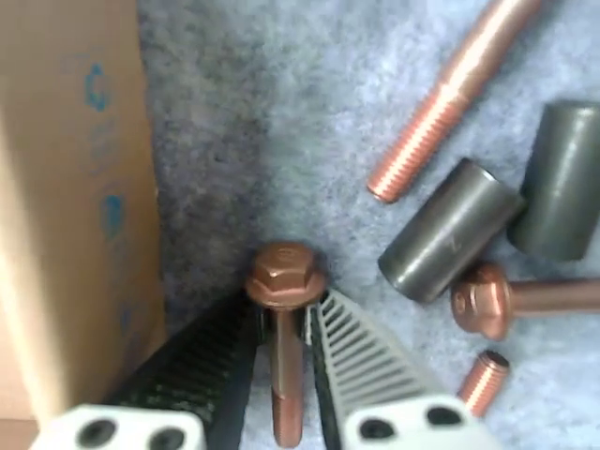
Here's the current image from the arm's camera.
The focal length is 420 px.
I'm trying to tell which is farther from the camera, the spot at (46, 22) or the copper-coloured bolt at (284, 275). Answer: copper-coloured bolt at (284, 275)
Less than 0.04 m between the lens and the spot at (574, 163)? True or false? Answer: false
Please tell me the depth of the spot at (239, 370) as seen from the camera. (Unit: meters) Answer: 0.097
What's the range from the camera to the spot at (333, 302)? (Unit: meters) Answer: 0.113
